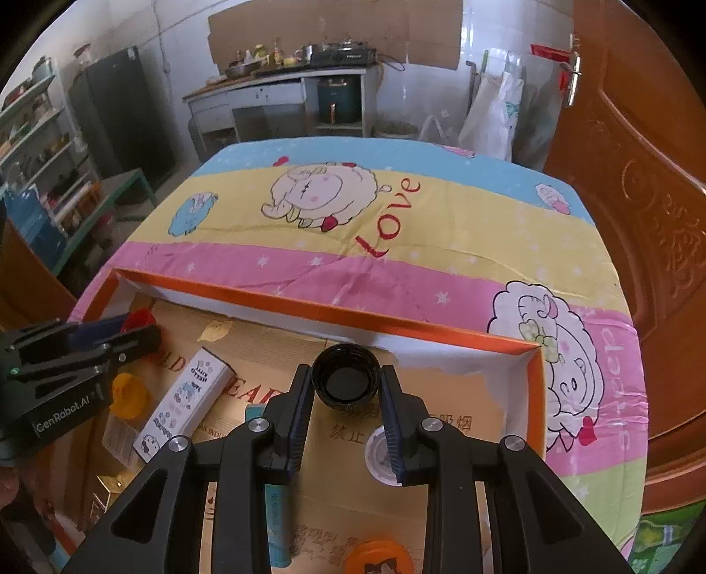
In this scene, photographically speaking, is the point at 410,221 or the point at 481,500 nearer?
the point at 481,500

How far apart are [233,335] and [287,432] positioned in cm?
10.2

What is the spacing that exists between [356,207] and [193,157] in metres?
2.753

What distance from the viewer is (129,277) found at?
0.164 metres

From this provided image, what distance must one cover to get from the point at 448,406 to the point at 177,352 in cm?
16.5

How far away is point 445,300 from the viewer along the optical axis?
16.7cm

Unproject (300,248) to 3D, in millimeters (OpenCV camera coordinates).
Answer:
(-35, -40, 199)

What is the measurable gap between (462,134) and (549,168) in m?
0.675

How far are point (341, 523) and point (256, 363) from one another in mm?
96

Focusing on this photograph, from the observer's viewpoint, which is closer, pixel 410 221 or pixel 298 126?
pixel 410 221

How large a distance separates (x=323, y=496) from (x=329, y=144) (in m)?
0.363

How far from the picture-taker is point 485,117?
0.889m

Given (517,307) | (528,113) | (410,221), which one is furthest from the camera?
(528,113)

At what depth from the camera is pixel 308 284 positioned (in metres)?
0.179

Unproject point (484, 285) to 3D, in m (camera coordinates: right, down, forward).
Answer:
(0.095, -0.012, 0.173)

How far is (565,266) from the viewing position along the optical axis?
180 mm

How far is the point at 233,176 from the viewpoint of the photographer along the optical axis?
0.283m

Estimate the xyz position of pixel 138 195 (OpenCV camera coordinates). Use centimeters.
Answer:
(-185.2, -94.1, 174.1)

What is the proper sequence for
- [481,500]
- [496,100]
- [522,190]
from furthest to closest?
[496,100], [522,190], [481,500]

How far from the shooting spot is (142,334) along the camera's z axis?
13.5 centimetres

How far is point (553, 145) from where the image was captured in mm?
565

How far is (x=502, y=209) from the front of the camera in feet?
0.732
